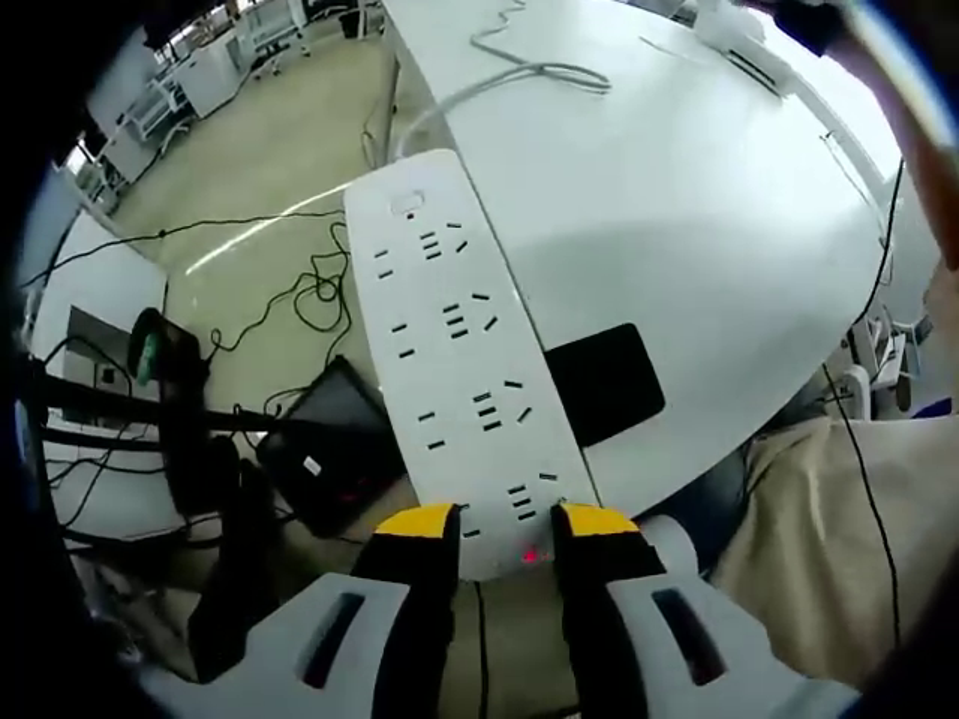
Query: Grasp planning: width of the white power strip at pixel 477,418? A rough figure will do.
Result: 7 centimeters
